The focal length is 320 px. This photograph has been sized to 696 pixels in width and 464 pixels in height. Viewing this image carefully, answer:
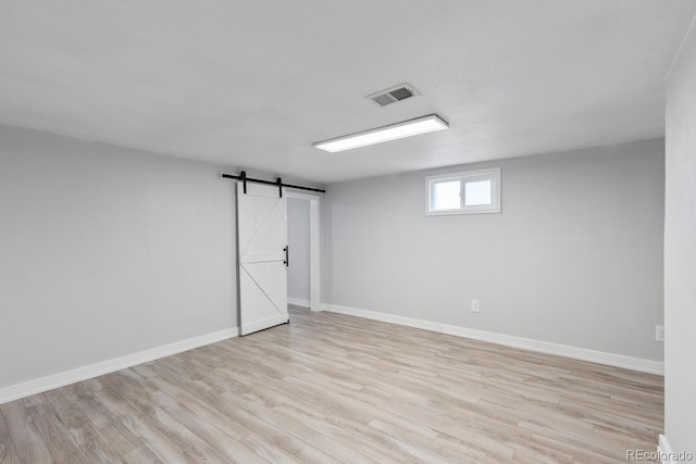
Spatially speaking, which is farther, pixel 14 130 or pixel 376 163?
pixel 376 163

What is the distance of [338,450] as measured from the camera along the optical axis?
6.72 feet

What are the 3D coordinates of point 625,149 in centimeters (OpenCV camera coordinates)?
(288, -86, 330)

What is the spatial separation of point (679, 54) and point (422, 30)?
4.45ft

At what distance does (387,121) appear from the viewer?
8.60ft

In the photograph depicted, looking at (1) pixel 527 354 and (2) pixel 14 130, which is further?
(1) pixel 527 354

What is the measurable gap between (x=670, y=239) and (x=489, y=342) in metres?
2.65

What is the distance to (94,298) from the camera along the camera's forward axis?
317cm

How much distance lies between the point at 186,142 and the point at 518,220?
12.8 feet

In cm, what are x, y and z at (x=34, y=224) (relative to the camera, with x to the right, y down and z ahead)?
(-279, -7, 283)

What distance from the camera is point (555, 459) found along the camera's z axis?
1952 millimetres

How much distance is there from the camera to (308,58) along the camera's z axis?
1.71 m

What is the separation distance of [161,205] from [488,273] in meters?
4.09

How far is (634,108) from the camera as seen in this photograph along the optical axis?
2.40m

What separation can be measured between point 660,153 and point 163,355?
222 inches

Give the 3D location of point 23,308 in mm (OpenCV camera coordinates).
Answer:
(-2825, 662, 2771)

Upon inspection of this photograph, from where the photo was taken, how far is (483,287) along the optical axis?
164 inches

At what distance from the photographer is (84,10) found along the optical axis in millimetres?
1320

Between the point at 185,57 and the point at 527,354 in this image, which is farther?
the point at 527,354

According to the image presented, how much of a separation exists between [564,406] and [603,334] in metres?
1.36

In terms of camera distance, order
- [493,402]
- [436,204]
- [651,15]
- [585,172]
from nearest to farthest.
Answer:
[651,15]
[493,402]
[585,172]
[436,204]

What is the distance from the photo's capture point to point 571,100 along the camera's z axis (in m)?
2.25

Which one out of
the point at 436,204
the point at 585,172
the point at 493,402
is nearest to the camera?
the point at 493,402
